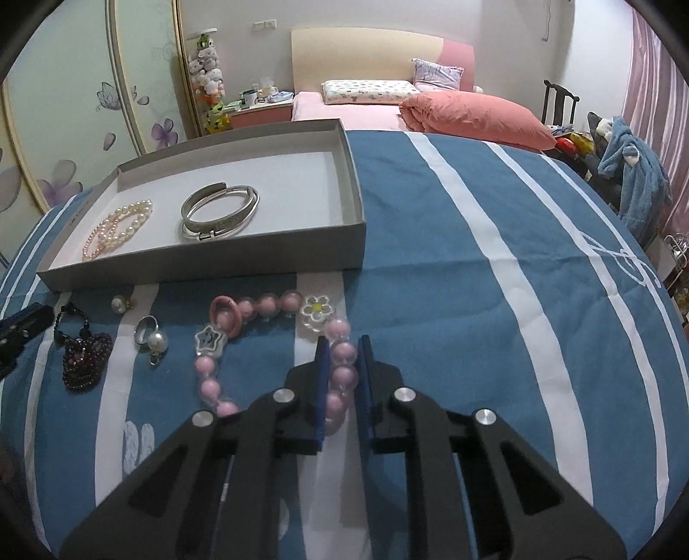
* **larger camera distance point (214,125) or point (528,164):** Point (214,125)
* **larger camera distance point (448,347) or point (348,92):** Point (348,92)
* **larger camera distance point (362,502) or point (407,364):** Point (407,364)
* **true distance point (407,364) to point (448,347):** 25 millimeters
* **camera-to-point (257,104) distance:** 1502 millimeters
